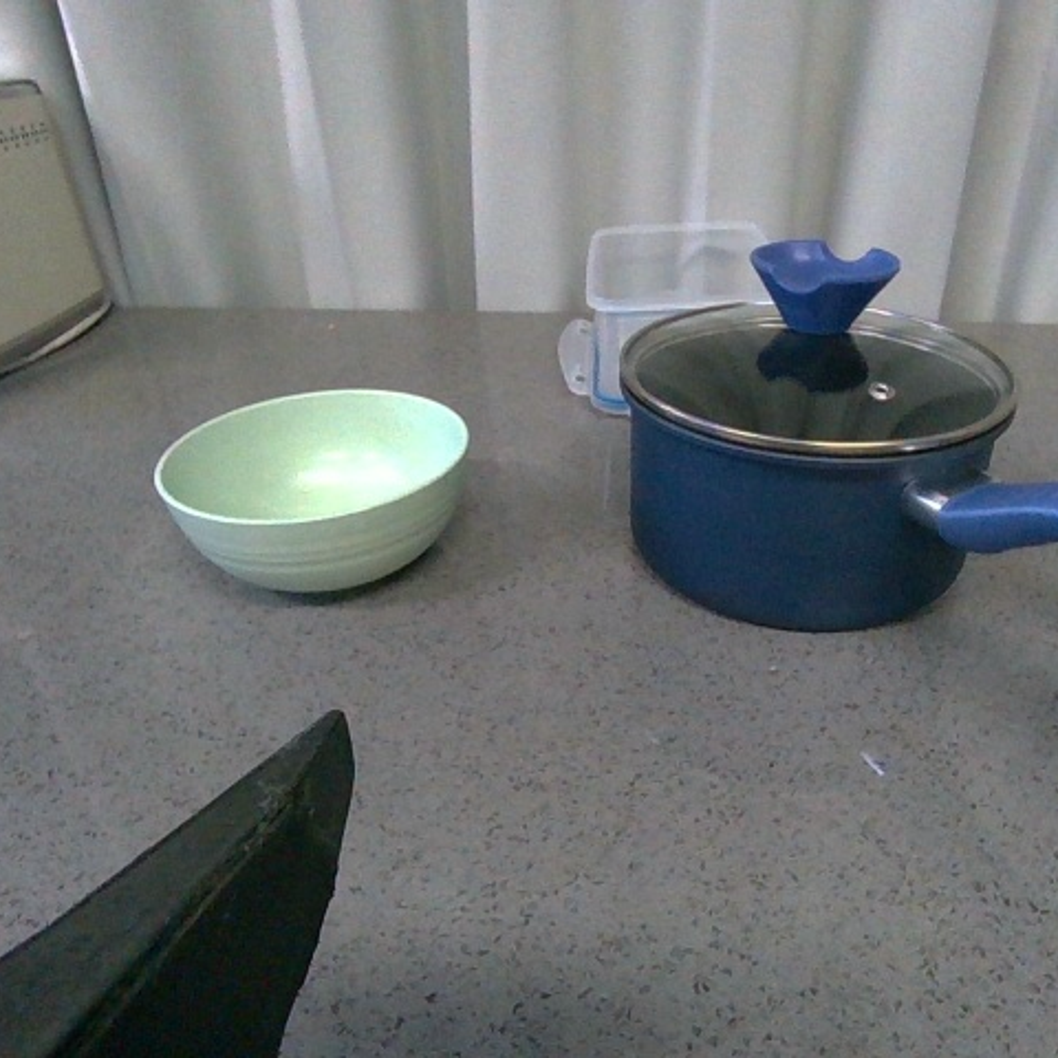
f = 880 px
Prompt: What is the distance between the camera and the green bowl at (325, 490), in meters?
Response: About 0.441 m.

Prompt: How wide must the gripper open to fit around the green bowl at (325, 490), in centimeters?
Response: About 12.2 cm.

